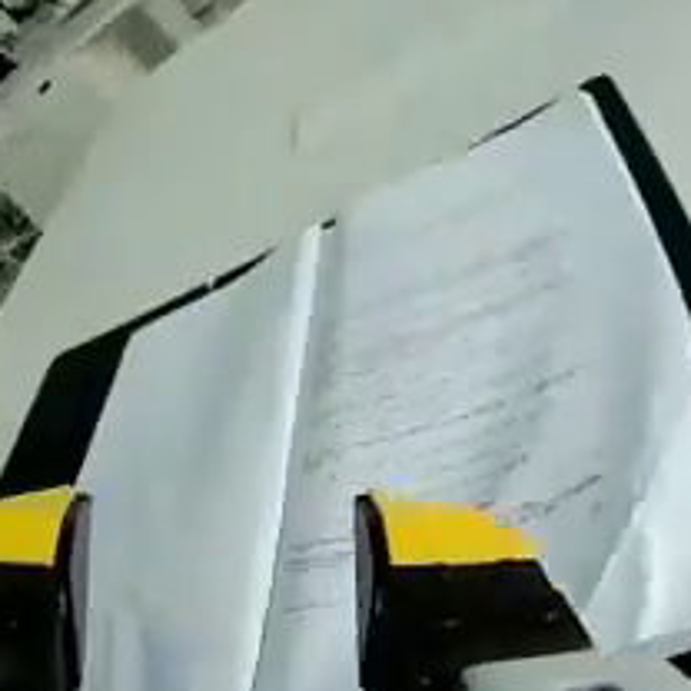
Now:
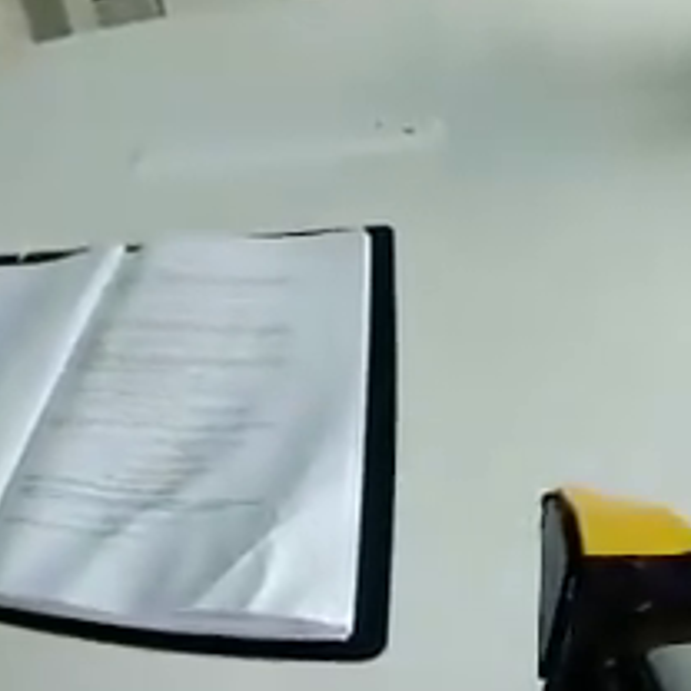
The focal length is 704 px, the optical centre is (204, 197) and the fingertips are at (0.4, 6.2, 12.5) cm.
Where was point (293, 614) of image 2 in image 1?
out of view
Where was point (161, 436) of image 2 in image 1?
[447, 436]
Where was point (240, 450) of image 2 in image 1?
[552, 416]
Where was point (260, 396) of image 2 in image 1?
[551, 336]
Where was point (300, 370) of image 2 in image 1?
[586, 282]
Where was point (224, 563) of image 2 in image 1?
[586, 580]
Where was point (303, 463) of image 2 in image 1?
[640, 403]
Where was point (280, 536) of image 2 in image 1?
[647, 515]
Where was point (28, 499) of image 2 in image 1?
[304, 577]
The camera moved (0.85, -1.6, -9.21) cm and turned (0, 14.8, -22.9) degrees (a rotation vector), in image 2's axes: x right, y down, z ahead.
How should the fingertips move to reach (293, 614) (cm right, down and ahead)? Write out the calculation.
Match in image 1: out of view, so can't triangulate
Depth ≈ 24.7 cm
Right of the camera ≈ 3.6 cm
Down from the camera ≈ 16.8 cm
From the fingertips = (right, down, depth) − fingertips = (3.6, 16.8, 24.7) − (0.4, 6.2, 12.5) = (3.2, 10.6, 12.2) cm
Would the fingertips close on that exact spot? no
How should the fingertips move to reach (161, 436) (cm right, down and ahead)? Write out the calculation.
Match in image 1: (447, 436)
Lens distortion: too large to triangulate
Depth ≈ 35.8 cm
Right of the camera ≈ -2.3 cm
Down from the camera ≈ 12.7 cm
From the fingertips = (right, down, depth) − fingertips = (-2.3, 12.7, 35.8) − (0.4, 6.2, 12.5) = (-2.7, 6.5, 23.3) cm
Would the fingertips close on that exact spot? no
